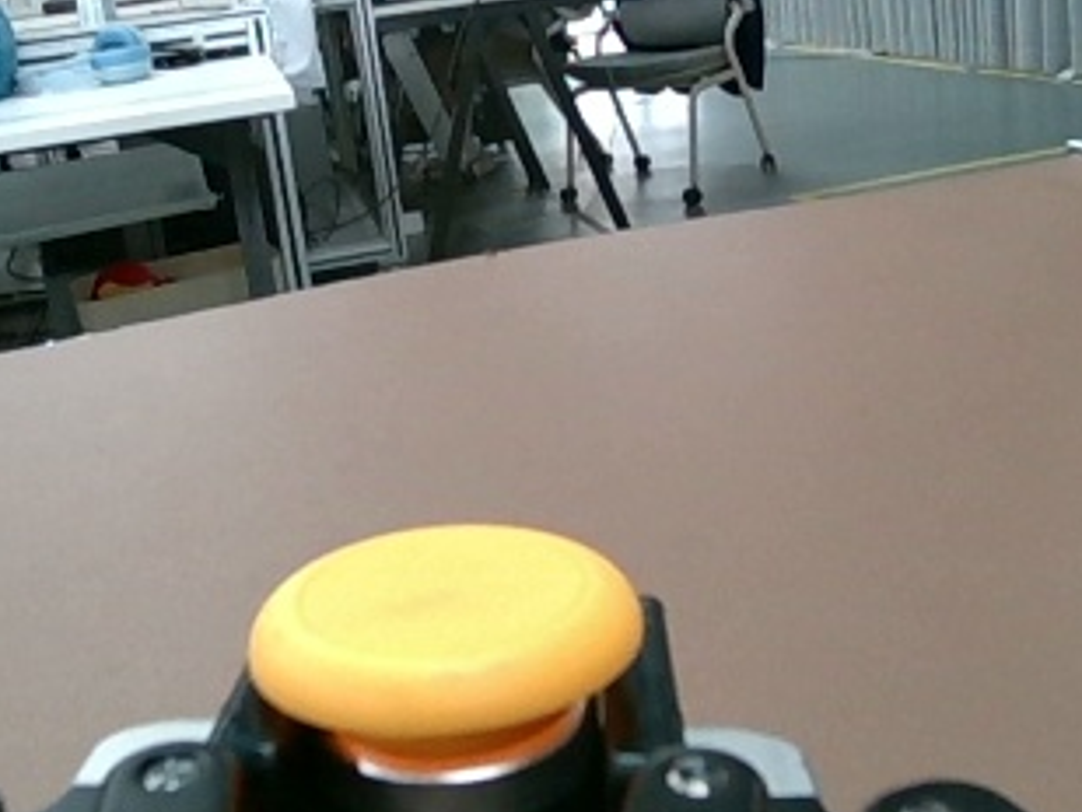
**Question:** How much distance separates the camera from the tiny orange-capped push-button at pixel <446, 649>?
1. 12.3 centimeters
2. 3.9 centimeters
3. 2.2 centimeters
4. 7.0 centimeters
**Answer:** 1. 12.3 centimeters

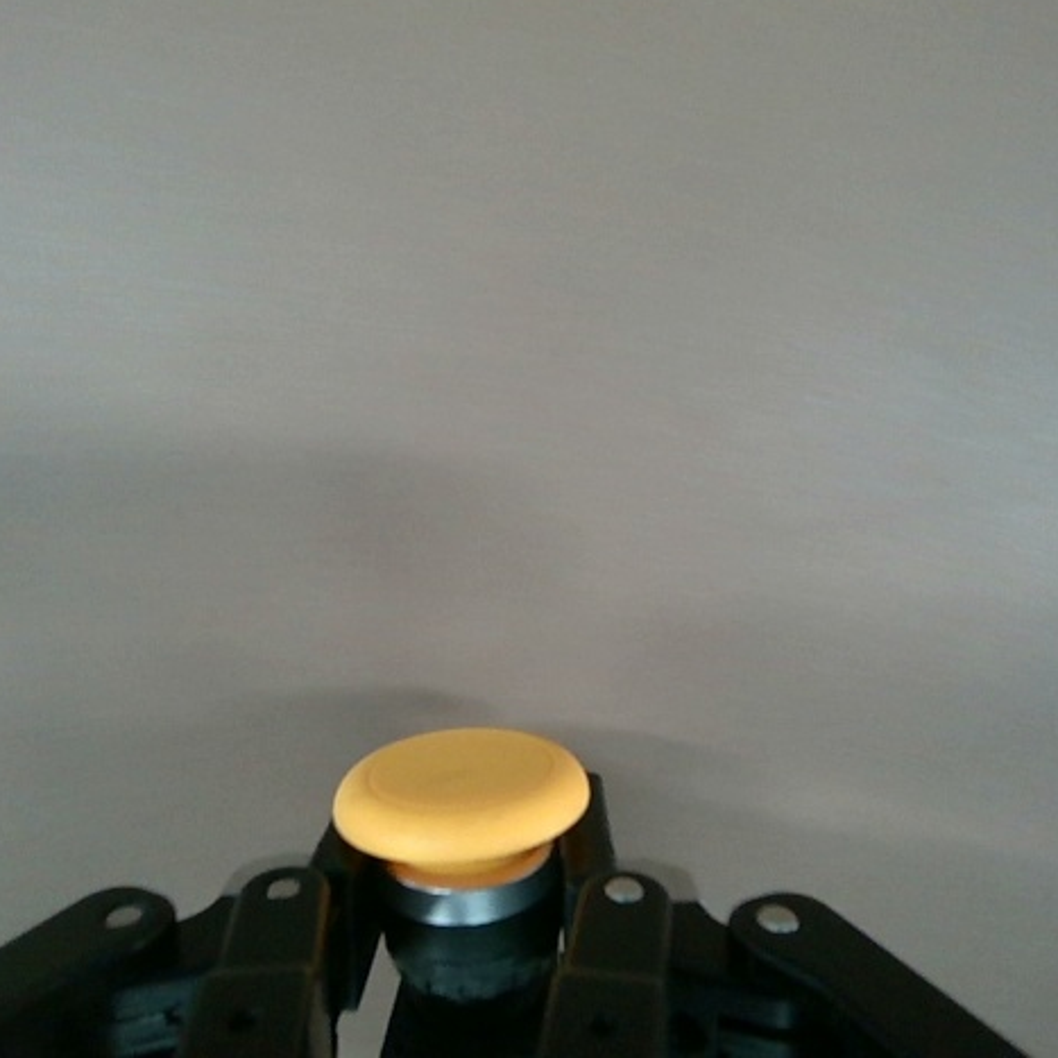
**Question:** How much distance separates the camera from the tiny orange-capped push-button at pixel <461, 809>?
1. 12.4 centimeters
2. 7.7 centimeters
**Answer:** 1. 12.4 centimeters

